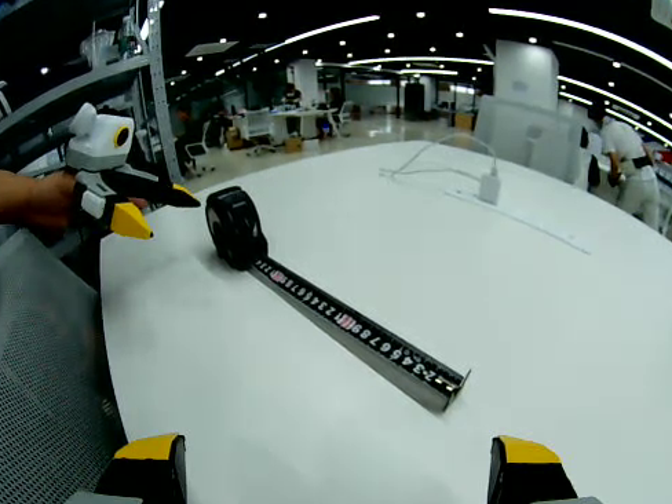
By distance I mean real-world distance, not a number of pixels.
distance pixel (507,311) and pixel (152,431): 29.9 centimeters
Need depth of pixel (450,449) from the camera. 13.1 centimeters
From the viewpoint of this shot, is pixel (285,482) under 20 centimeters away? Yes
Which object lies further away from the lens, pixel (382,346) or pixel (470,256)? Pixel (470,256)
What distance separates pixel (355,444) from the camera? 14.0 centimeters
